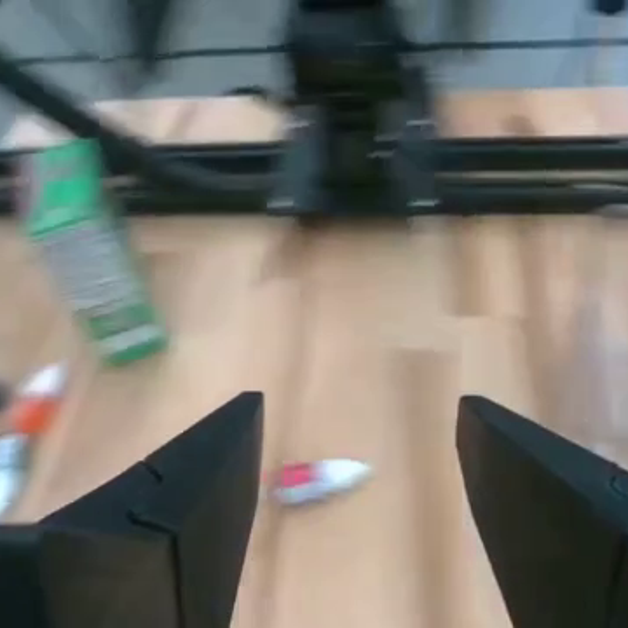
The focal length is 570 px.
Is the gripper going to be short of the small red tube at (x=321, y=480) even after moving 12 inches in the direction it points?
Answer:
no
